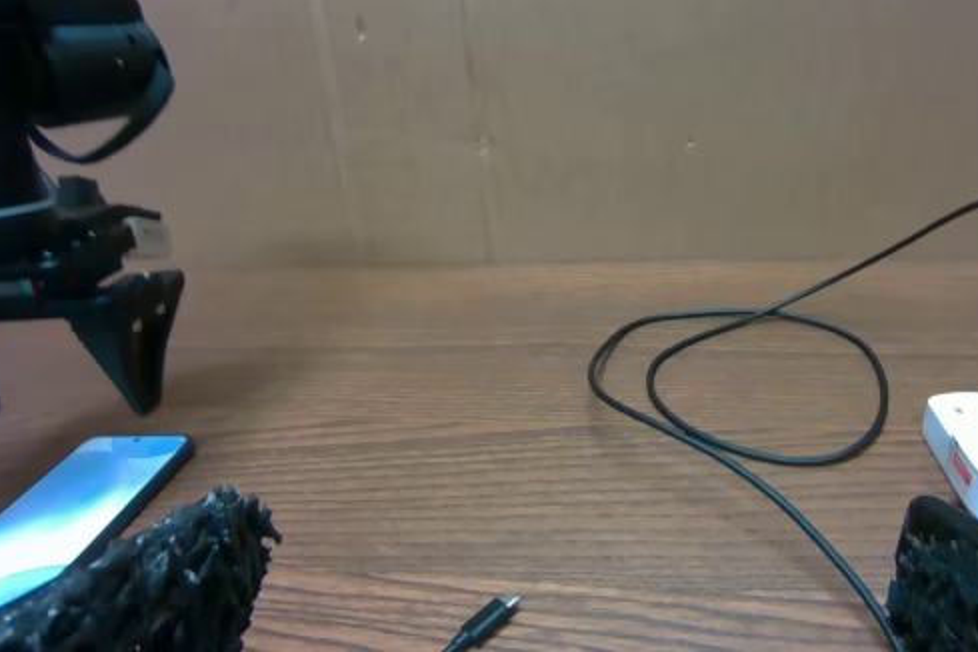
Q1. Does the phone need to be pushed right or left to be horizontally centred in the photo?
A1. right

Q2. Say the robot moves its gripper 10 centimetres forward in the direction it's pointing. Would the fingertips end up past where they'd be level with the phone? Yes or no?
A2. No

